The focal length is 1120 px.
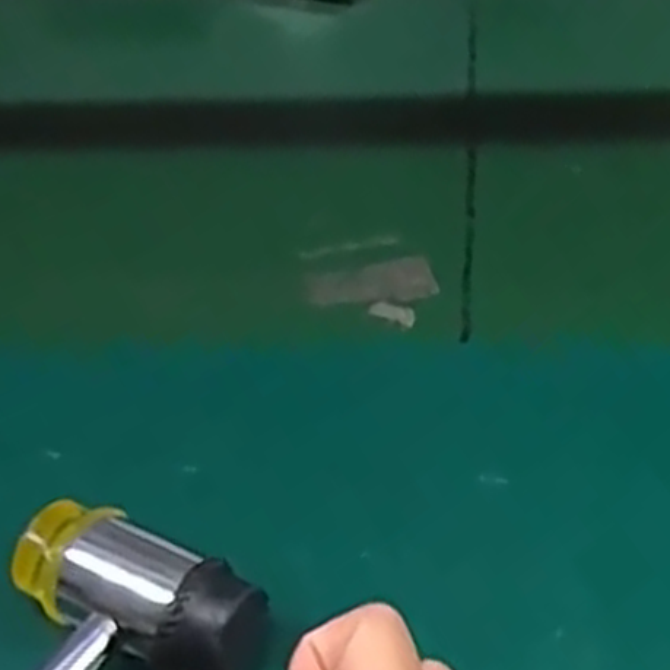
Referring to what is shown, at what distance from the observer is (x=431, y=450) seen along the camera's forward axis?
414 millimetres

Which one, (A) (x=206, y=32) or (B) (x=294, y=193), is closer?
(B) (x=294, y=193)

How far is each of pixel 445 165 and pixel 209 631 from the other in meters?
0.304

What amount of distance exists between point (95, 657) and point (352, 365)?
0.519 ft

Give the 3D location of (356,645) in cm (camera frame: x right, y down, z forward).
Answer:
(0.6, 7.2, 27.0)

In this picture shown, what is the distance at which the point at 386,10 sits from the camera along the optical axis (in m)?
0.790

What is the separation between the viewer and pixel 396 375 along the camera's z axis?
0.449 meters

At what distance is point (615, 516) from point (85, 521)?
0.175 metres

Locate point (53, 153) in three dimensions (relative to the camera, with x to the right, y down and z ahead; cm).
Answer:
(-16.1, -10.5, 65.1)

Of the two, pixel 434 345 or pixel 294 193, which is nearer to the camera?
pixel 434 345

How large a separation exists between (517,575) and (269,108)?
0.351 m

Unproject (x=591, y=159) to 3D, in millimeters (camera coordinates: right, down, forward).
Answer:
(132, -90, 561)

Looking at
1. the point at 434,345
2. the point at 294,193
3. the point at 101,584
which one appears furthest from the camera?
the point at 294,193

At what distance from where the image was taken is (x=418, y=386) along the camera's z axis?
0.444 metres

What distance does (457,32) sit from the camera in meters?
0.790

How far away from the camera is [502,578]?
0.371m

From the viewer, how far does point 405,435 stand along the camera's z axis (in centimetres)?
41.9

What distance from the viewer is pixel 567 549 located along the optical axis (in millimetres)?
377

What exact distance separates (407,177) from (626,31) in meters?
0.288

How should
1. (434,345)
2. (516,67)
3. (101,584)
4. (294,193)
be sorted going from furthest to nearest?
1. (516,67)
2. (294,193)
3. (434,345)
4. (101,584)

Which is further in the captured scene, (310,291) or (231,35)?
(231,35)

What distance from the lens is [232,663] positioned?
0.343 metres

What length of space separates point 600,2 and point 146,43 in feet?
1.104
